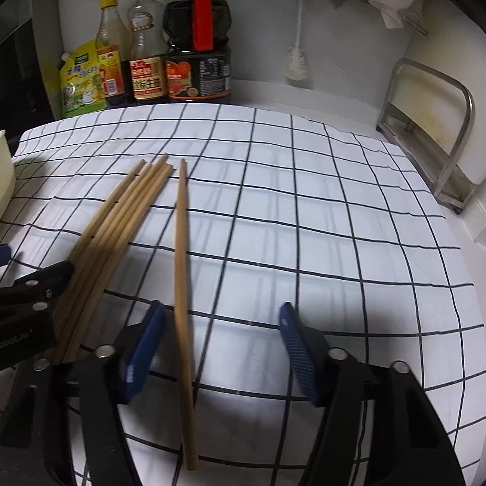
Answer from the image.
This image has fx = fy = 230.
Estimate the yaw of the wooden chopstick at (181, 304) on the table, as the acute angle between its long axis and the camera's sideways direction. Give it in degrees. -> 81°.
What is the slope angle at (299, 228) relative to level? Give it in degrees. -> 0°.
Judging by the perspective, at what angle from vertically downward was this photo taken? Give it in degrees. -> 38°.
